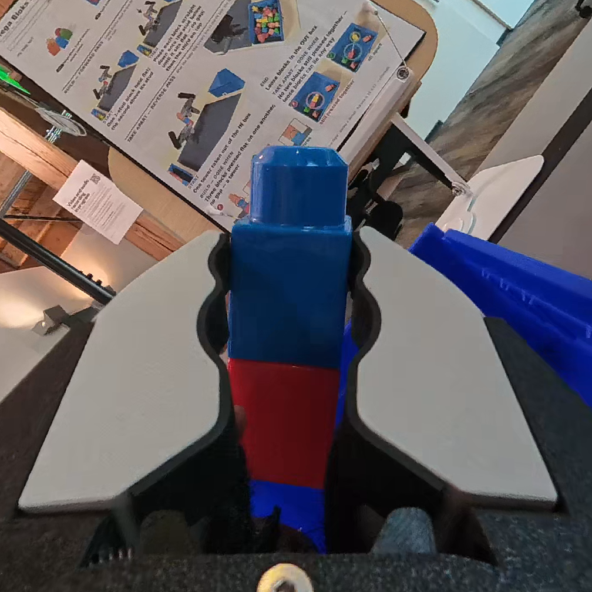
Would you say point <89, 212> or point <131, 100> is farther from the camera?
point <89, 212>
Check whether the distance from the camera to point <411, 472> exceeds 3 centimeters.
Yes
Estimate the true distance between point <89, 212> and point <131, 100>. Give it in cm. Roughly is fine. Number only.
237
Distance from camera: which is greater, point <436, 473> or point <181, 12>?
point <181, 12>
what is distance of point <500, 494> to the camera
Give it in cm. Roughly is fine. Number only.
7
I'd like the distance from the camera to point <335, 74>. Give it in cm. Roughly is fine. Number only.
48
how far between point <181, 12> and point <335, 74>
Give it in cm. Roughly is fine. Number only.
19
